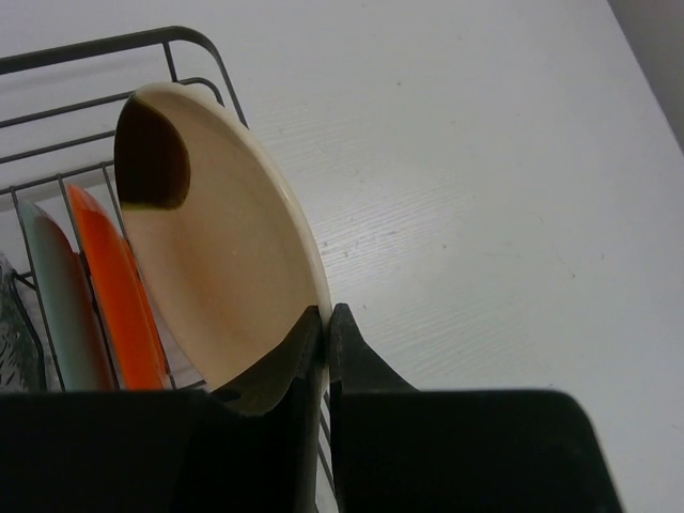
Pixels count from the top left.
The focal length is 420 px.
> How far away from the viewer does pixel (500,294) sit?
35.9cm
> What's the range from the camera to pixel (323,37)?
37.5cm
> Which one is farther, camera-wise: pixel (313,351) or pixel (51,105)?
Pixel (51,105)
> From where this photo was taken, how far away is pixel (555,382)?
35.3cm
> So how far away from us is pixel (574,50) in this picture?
42.3cm
